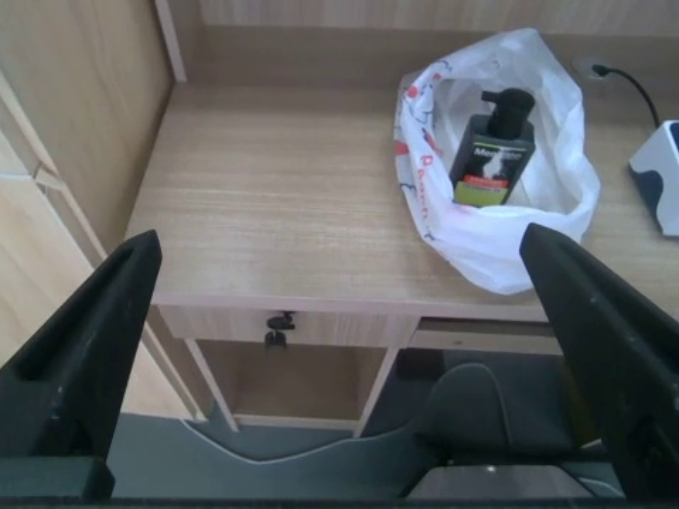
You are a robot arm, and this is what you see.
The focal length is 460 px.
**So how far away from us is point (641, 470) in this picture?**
8.9 centimetres

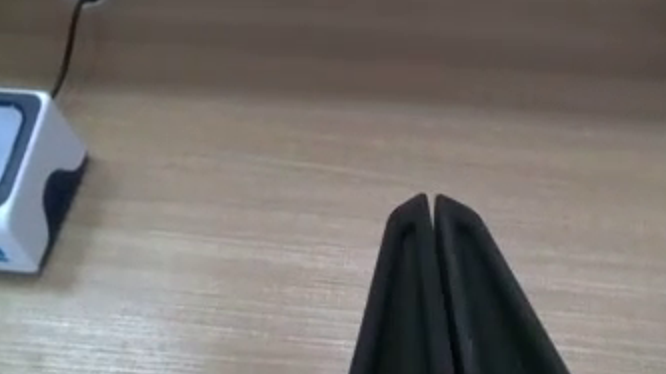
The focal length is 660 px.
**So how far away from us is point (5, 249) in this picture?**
43.2 centimetres

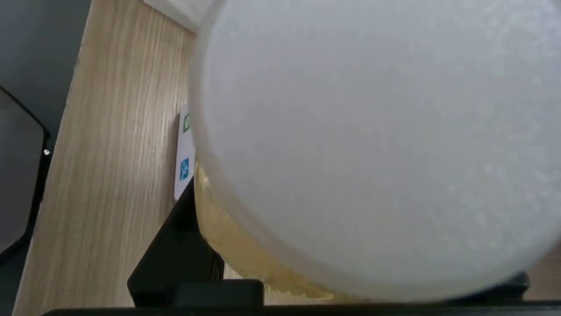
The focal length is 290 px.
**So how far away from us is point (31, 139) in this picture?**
73.3 centimetres

